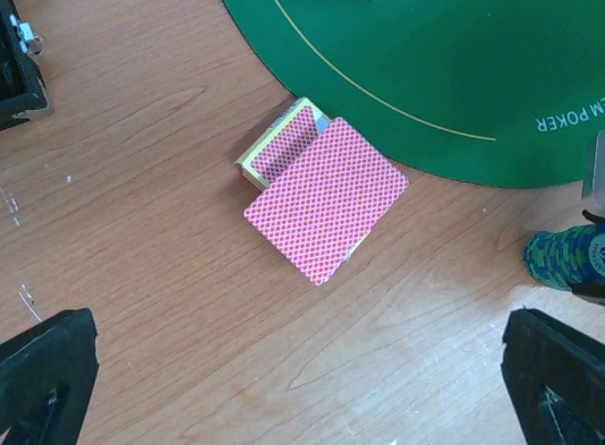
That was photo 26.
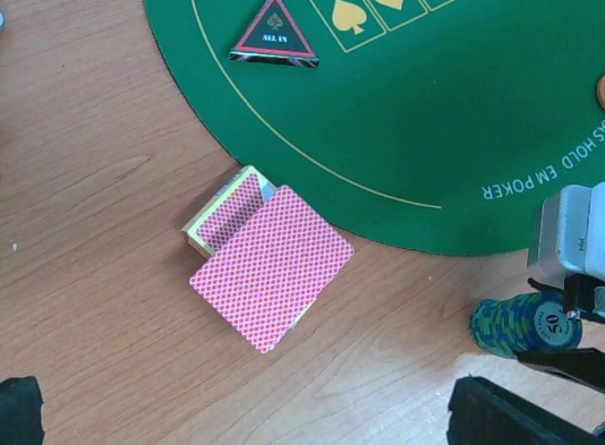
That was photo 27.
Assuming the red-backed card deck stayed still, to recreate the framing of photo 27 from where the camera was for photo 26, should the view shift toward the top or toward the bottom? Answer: toward the top
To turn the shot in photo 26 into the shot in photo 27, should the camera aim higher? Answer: yes
